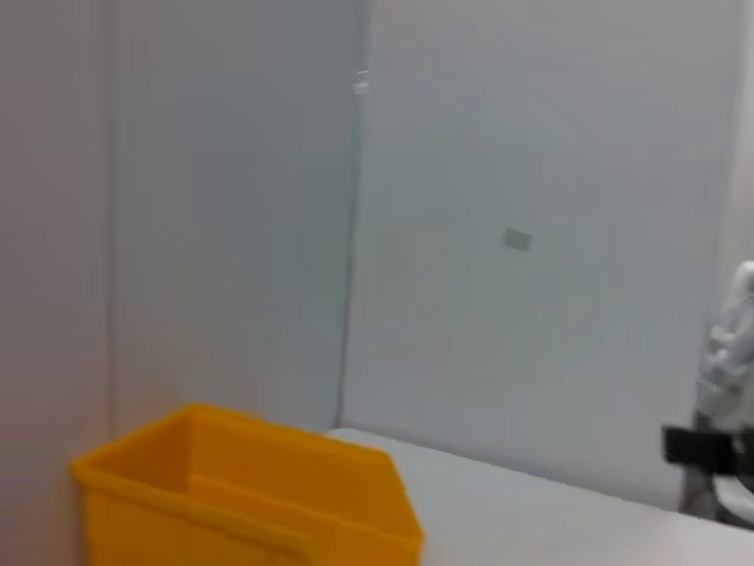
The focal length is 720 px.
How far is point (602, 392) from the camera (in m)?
0.80
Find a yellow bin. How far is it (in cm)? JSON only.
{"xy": [210, 486], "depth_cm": 59.7}
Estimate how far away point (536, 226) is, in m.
0.80
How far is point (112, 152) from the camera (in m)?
0.50
